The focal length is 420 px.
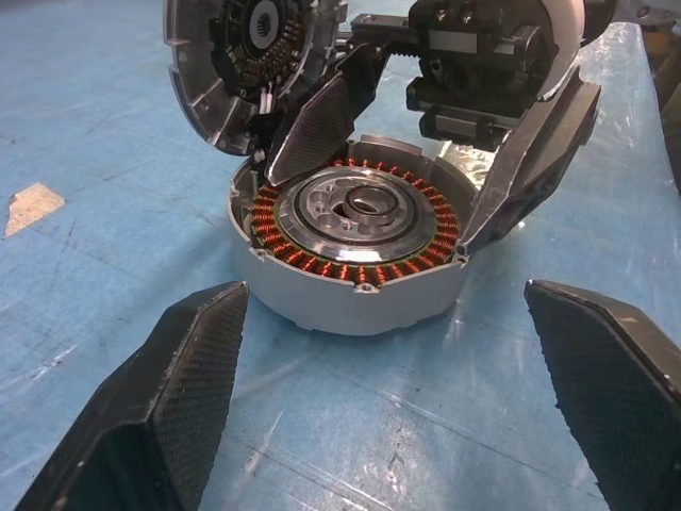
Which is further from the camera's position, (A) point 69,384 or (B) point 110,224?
(B) point 110,224

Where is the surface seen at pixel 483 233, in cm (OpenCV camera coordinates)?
(4.1, -0.7, 11.8)

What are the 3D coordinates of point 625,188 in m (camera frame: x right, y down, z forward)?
(0.161, -0.040, 0.233)

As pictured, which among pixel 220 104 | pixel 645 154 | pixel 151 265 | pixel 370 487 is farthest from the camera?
pixel 645 154

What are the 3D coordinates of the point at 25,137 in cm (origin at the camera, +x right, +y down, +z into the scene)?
(-17.4, -6.7, 22.7)

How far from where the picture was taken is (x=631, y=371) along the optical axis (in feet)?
0.218

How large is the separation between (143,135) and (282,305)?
0.162m

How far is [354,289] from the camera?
0.122 meters

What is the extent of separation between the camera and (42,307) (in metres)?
0.146

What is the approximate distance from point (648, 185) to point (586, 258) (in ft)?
0.312

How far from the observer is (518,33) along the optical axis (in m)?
0.134

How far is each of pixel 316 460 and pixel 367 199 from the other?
0.089 m

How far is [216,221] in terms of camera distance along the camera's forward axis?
186 millimetres

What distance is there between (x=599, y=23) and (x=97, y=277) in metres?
0.216

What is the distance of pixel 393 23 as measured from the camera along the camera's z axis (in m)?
0.159

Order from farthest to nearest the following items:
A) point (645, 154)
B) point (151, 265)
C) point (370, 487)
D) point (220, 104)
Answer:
1. point (645, 154)
2. point (151, 265)
3. point (220, 104)
4. point (370, 487)

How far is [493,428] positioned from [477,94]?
0.113 meters

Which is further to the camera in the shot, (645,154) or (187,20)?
(645,154)

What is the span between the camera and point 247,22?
13.3cm

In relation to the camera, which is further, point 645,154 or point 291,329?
point 645,154

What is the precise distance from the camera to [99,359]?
0.133m

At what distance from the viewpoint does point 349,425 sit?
124 millimetres

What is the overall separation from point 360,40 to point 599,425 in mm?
154
